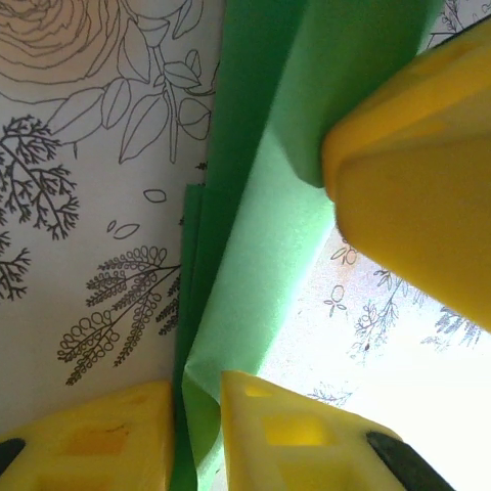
**Question:** Looking down the gripper's axis, how far ahead of the tips is the green paper at pixel [302, 61]?
A: 14 millimeters
B: 27 millimeters
**Answer:** B: 27 millimeters

**Question:** Tell me whether the green paper at pixel [302, 61] sits left of the fingers.
A: No
B: Yes
**Answer:** A: No

